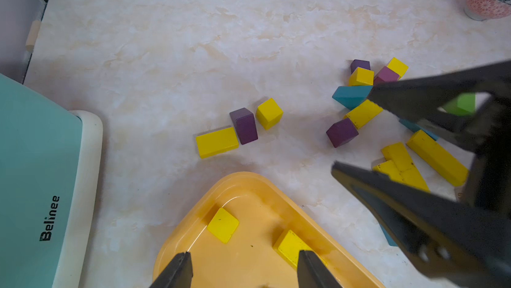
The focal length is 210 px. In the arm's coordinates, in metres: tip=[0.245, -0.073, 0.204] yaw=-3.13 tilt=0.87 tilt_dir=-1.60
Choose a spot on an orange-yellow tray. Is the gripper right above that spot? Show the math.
Orange-yellow tray: pixel (237, 268)
Spot straight below the gripper: (236, 249)
Gap right in the picture ≈ 0.002 m
Gap up in the picture ≈ -0.022 m
Picture right, in the arm's axes = (cos(yaw), sin(yaw)) = (cos(-3.13), sin(-3.13)) = (-1.000, -0.012)
Picture up, in the arm's axes = (-sin(yaw), cos(yaw)) = (0.012, -1.000)
Move = gap right * picture right + gap up * picture up = 0.002 * (-1.000, -0.012) + (-0.022) * (0.012, -1.000) = (-0.002, 0.022) m
Goal = tip + move = (0.245, -0.073) + (-0.002, 0.022) = (0.243, -0.051) m
Length of the move = sqrt((-0.002)^2 + 0.022^2) = 0.022 m
Lined up (within 0.02 m)? 0.022 >= 0.02, so no
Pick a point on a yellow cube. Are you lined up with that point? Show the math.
Yellow cube: pixel (223, 225)
Spot straight below the gripper: (236, 249)
Gap right in the picture ≈ -0.017 m
Gap up in the picture ≈ 0.025 m
Picture right, in the arm's axes = (cos(yaw), sin(yaw)) = (cos(-3.13), sin(-3.13)) = (-1.000, -0.012)
Picture up, in the arm's axes = (-sin(yaw), cos(yaw)) = (0.012, -1.000)
Move = gap right * picture right + gap up * picture up = -0.017 * (-1.000, -0.012) + 0.025 * (0.012, -1.000) = (0.017, -0.025) m
Goal = tip + move = (0.245, -0.073) + (0.017, -0.025) = (0.262, -0.098) m
Length of the move = sqrt(0.017^2 + (-0.025)^2) = 0.030 m
Lined up (within 0.02 m)? 0.030 >= 0.02, so no
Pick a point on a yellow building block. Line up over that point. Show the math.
Yellow building block: pixel (270, 113)
Spot straight below the gripper: (236, 249)
Gap right in the picture ≈ 0.050 m
Gap up in the picture ≈ 0.177 m
Picture right, in the arm's axes = (cos(yaw), sin(yaw)) = (cos(-3.13), sin(-3.13)) = (-1.000, -0.012)
Picture up, in the arm's axes = (-sin(yaw), cos(yaw)) = (0.012, -1.000)
Move = gap right * picture right + gap up * picture up = 0.050 * (-1.000, -0.012) + 0.177 * (0.012, -1.000) = (-0.048, -0.178) m
Goal = tip + move = (0.245, -0.073) + (-0.048, -0.178) = (0.197, -0.251) m
Length of the move = sqrt((-0.048)^2 + (-0.178)^2) = 0.184 m
Lined up before moving (within 0.02 m)? 0.184 >= 0.02, so no
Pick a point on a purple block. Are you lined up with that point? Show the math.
Purple block: pixel (243, 118)
Spot straight below the gripper: (236, 249)
Gap right in the picture ≈ 0.009 m
Gap up in the picture ≈ 0.168 m
Picture right, in the arm's axes = (cos(yaw), sin(yaw)) = (cos(-3.13), sin(-3.13)) = (-1.000, -0.012)
Picture up, in the arm's axes = (-sin(yaw), cos(yaw)) = (0.012, -1.000)
Move = gap right * picture right + gap up * picture up = 0.009 * (-1.000, -0.012) + 0.168 * (0.012, -1.000) = (-0.007, -0.168) m
Goal = tip + move = (0.245, -0.073) + (-0.007, -0.168) = (0.238, -0.241) m
Length of the move = sqrt((-0.007)^2 + (-0.168)^2) = 0.168 m
Lined up (within 0.02 m)? 0.168 >= 0.02, so no
